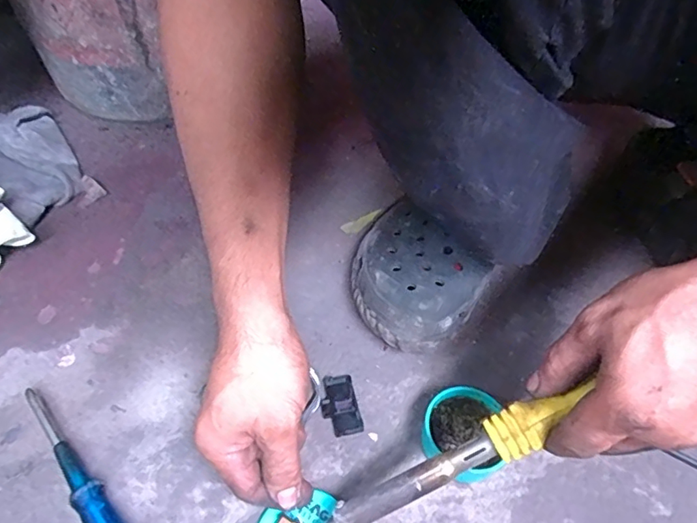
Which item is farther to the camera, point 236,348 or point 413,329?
point 413,329

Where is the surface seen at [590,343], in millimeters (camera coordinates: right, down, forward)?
(126, 43, 266)

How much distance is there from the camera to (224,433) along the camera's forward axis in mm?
299

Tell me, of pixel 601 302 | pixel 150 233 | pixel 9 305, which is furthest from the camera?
pixel 150 233

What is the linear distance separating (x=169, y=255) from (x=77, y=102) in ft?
0.81

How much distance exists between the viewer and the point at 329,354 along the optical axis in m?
0.42

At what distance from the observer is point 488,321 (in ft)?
1.47

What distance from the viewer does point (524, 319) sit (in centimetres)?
44.9

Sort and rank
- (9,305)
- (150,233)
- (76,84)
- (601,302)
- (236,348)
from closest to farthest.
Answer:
(601,302), (236,348), (9,305), (150,233), (76,84)

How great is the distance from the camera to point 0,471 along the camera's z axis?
0.35m

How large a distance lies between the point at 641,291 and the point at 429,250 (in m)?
0.19

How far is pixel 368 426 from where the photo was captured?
381 mm

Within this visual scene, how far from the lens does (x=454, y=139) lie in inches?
9.96

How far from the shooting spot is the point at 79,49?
0.51 metres

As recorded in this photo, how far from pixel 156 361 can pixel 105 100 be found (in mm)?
323

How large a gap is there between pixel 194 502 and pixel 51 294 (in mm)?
230

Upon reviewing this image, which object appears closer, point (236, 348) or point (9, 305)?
point (236, 348)

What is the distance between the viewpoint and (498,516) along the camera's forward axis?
0.35 meters

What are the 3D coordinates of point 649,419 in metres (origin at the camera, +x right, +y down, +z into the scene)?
(0.139, 0.073, 0.236)

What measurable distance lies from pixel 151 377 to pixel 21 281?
0.541 feet

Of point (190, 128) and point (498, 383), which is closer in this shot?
point (190, 128)

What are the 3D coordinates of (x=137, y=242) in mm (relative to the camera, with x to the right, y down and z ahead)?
(-203, -18, 487)

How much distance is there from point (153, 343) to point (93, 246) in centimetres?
13.2
